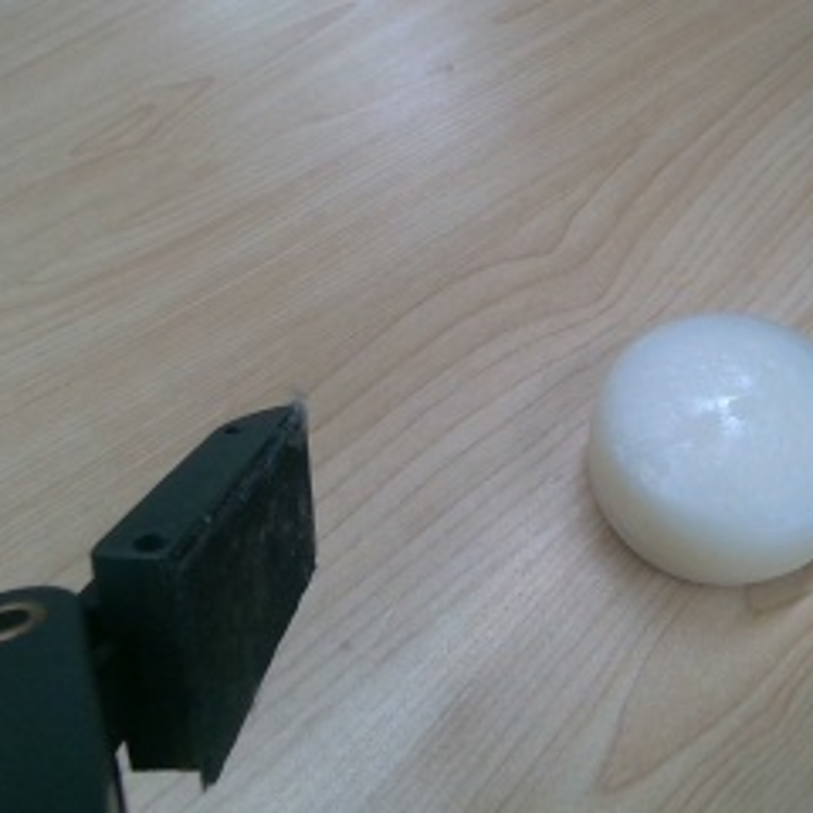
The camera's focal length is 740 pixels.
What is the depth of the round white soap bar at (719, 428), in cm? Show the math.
Real size ≈ 6.6 cm
Edges: (687, 576), (745, 315)
Size in the image = √((745 − 687)² + (576 − 315)²) = 267 px
Depth = focal length × real size ÷ size in the image = 740 × 6.6 ÷ 267 = 18.3 cm
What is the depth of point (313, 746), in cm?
17.1
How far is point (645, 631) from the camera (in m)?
0.181
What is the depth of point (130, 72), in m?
0.295
